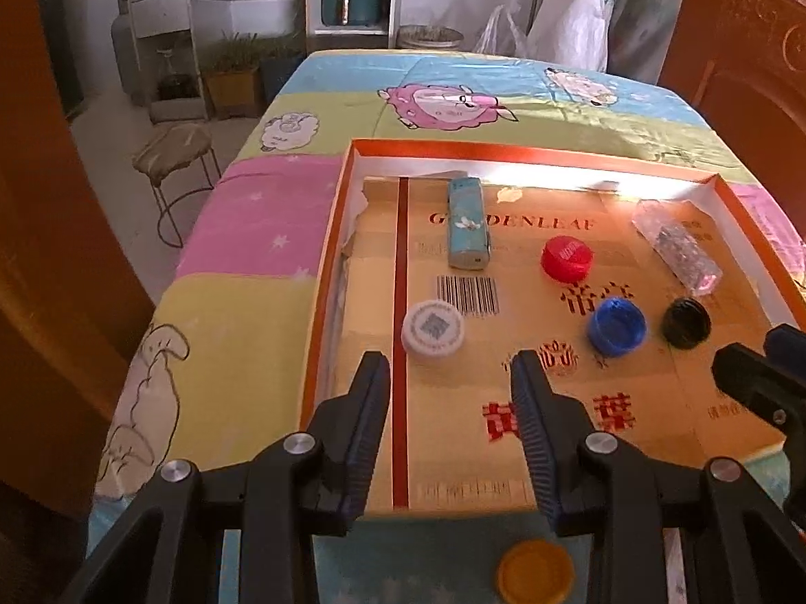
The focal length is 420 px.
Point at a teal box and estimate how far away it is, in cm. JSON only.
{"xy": [466, 228], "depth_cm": 24.2}
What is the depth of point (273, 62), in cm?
147.8
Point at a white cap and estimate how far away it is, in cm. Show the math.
Location: (432, 330)
Endpoints: (402, 328), (464, 328)
Apparent size = 464 - 402 = 62 px
Actual size ~ 2.8 cm
Depth = focal length * actual size / apparent size = 420 * 2.8 / 62 = 19.0 cm
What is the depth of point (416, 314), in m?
0.20
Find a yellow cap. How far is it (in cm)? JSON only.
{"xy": [535, 574], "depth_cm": 12.5}
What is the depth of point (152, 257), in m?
1.02
